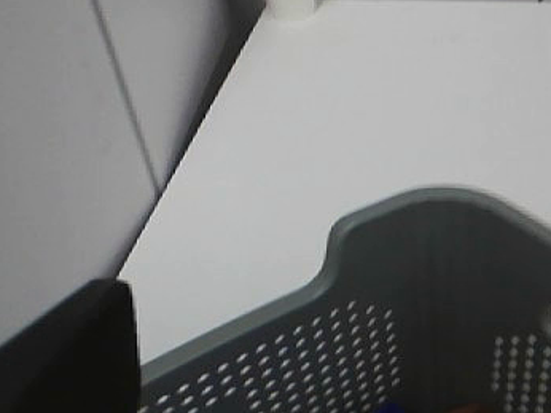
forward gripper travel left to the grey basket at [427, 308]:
0.274 meters
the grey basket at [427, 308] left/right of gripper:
right
